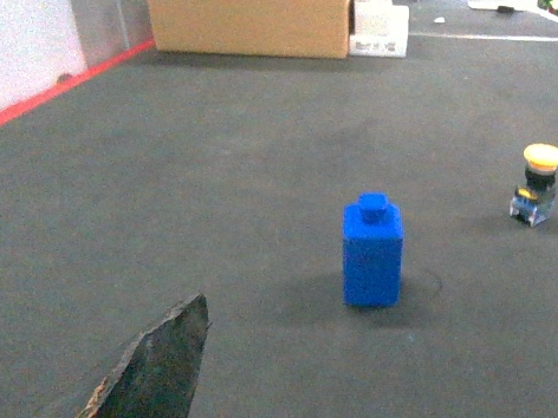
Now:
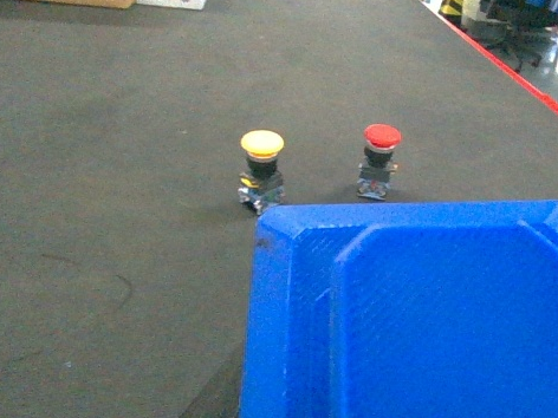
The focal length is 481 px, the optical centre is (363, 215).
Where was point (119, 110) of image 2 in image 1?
[370, 137]
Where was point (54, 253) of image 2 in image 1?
hidden
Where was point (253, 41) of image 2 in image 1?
[461, 81]
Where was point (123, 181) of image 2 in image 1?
[397, 193]
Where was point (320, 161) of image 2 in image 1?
out of view
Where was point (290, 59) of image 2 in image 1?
[501, 95]
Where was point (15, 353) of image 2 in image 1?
[365, 324]
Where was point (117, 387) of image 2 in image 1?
[460, 362]
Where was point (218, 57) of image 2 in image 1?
[435, 94]
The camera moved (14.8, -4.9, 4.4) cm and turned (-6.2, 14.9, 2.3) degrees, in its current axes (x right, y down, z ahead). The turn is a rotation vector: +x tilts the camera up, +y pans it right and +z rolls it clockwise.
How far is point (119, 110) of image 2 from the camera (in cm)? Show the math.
Match in image 1: (370, 137)
Lens distortion: small
With the camera's turn undone = (370, 137) rotated by (6.2, -14.9, -2.3) degrees = (237, 81)
Parallax in x = 237 - 119 = 118 px
Pixels from centre = 237 - 363 = -126 px
Depth = (focal length * move right - pixels from centre * move ahead) / parallax = (481 * 14.8 - (-126) * 4.4) / 118 = (7118.8 - (-554.4)) / 118 = 7673.2 / 118 = 65.0 cm
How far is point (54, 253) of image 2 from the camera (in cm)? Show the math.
Match in image 1: hidden, so can't triangulate
Depth by eye ≈ 41.5 cm
